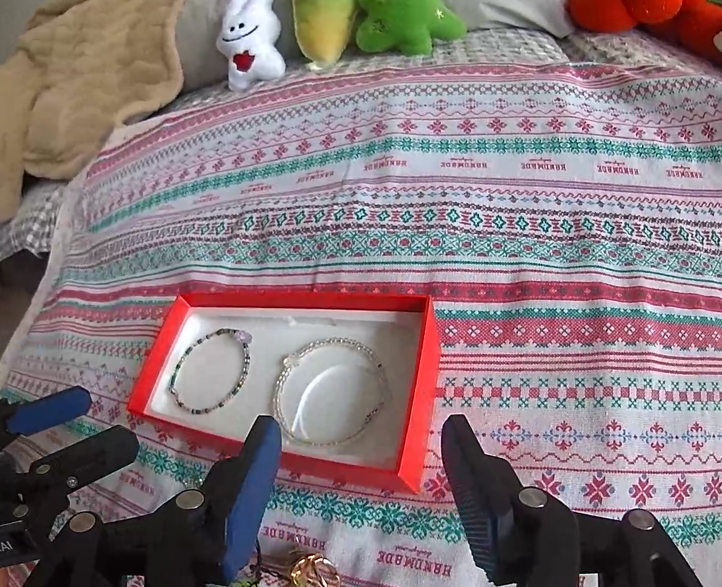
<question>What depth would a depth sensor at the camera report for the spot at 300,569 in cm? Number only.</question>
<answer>16.7</answer>
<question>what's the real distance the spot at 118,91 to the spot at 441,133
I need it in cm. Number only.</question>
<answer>77.7</answer>
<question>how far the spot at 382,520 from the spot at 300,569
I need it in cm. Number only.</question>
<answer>5.4</answer>
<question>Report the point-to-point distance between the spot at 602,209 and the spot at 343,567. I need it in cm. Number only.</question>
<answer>31.4</answer>
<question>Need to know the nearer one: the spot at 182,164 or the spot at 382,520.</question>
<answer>spot at 382,520</answer>
